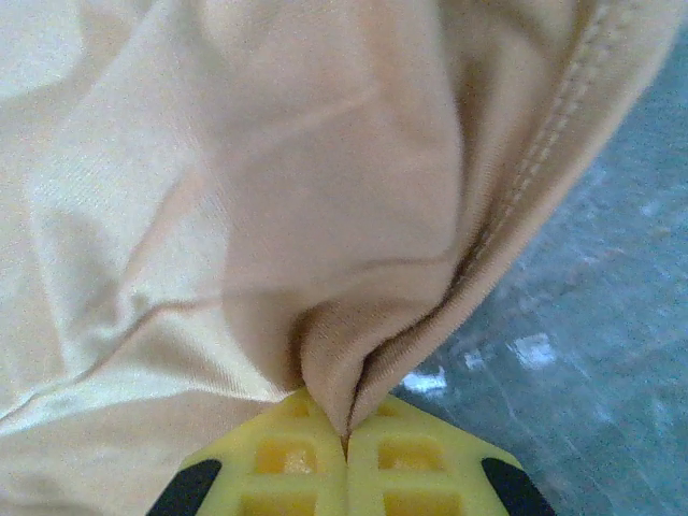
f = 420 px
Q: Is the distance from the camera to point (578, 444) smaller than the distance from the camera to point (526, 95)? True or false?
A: false
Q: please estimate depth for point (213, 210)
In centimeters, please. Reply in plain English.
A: The distance between the lens and point (213, 210) is 9.9 centimeters.
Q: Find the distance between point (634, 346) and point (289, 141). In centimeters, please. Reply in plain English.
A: In the real scene, point (634, 346) and point (289, 141) are separated by 9.4 centimeters, point to point.
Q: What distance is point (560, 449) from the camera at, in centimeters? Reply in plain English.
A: Point (560, 449) sits 10.8 centimeters from the camera.
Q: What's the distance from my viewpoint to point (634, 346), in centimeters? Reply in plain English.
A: Point (634, 346) is at a depth of 9.9 centimeters.
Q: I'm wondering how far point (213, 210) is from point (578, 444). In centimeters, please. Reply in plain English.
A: The segment joining point (578, 444) and point (213, 210) has a length of 10.9 centimeters.
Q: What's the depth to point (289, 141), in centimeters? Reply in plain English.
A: Looking through the camera, point (289, 141) is about 9.3 centimeters away.
